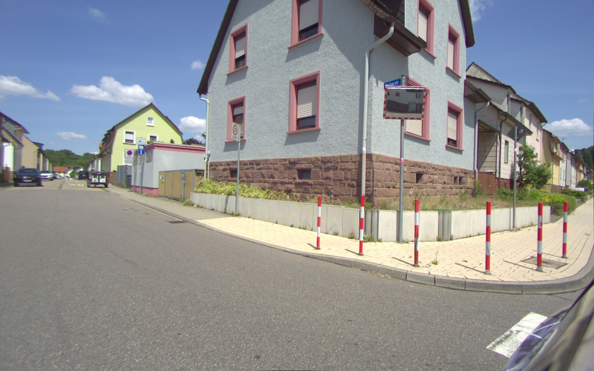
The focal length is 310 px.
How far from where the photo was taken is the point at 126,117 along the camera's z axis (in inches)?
1585

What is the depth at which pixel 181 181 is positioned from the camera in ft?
51.3

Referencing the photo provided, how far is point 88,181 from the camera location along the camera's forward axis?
29331 millimetres

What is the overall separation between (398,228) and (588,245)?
15.3 ft

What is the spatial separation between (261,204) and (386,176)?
13.1 feet

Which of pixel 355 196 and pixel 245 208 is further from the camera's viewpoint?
pixel 245 208

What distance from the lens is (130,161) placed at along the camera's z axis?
76.9ft

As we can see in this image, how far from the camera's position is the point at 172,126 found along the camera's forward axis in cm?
4395

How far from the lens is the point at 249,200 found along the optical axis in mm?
10500

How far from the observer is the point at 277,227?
8.69m

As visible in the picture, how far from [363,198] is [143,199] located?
13689 millimetres

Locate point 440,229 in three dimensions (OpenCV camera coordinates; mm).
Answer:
(3474, 1078, 7224)

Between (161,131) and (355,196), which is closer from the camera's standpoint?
(355,196)

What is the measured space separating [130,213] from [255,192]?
14.9ft

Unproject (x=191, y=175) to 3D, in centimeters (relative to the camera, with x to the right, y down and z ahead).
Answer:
(-475, -30, 1443)

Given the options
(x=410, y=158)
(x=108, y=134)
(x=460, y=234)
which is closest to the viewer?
(x=460, y=234)

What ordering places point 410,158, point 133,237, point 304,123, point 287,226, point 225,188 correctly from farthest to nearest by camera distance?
1. point 225,188
2. point 304,123
3. point 410,158
4. point 287,226
5. point 133,237

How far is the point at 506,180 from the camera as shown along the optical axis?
727 inches

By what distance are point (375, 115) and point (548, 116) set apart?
28.9 m

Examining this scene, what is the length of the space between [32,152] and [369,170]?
79.9 meters

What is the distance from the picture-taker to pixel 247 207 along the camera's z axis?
34.8ft

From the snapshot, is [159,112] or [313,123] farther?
[159,112]

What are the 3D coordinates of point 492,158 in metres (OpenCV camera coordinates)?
(11.26, -1.27, 17.31)
